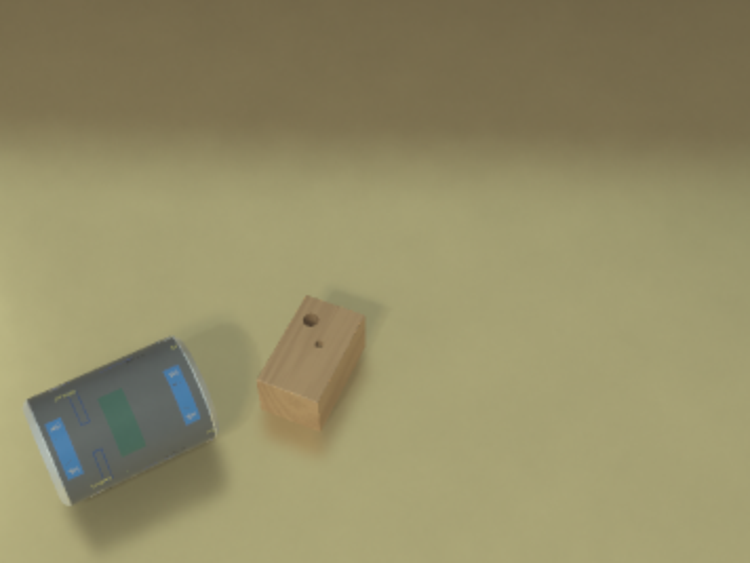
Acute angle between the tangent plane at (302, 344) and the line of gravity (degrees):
90
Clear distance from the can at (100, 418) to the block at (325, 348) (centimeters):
3.5
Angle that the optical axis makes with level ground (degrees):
52
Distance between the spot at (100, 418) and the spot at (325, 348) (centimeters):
16.0
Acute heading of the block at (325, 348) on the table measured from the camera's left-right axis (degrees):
67
